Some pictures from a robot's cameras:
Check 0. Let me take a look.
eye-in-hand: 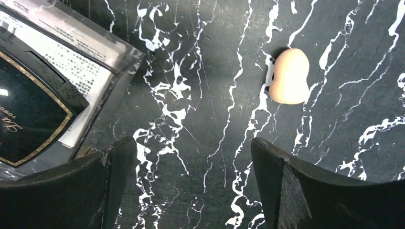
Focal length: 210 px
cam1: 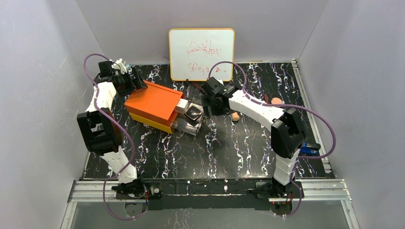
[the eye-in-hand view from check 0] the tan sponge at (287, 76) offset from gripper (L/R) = 0.091 meters to the right
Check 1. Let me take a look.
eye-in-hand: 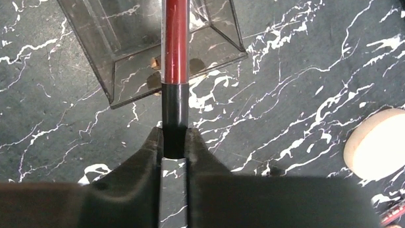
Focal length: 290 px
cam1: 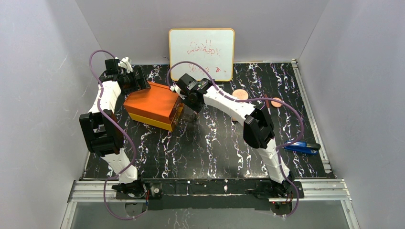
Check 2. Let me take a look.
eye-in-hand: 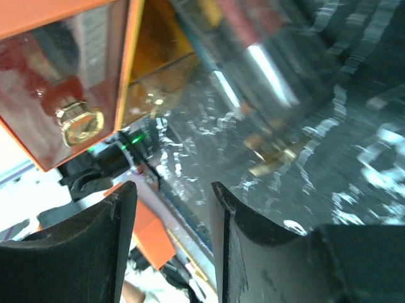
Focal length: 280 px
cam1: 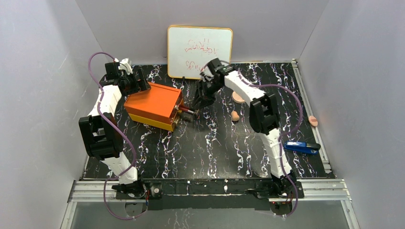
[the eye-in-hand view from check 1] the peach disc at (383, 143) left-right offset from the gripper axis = 0.213 meters to the right
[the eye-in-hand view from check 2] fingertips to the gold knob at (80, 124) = 0.067 meters
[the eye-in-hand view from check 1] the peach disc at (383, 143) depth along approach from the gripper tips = 0.073 meters
